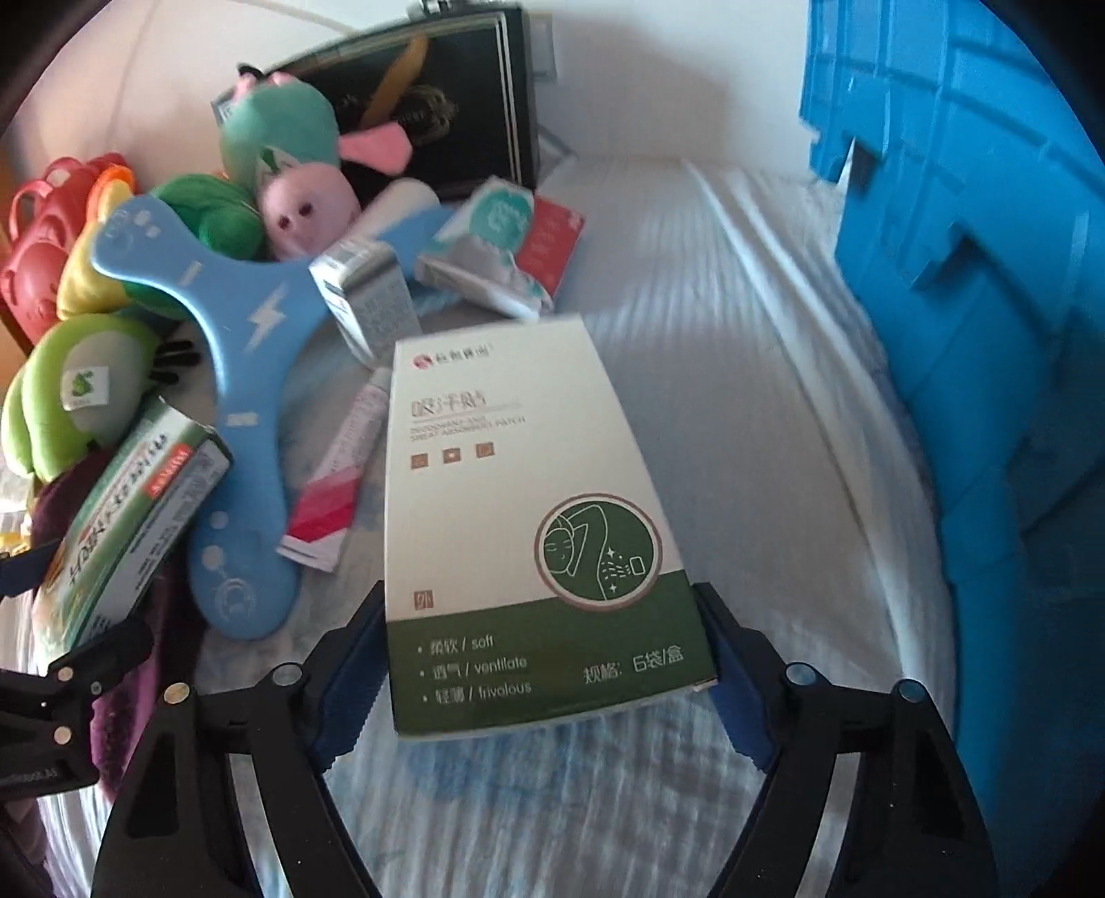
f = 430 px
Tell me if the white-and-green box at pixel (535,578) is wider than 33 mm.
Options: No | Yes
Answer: Yes
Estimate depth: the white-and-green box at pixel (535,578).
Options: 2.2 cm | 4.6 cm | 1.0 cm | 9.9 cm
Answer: 9.9 cm
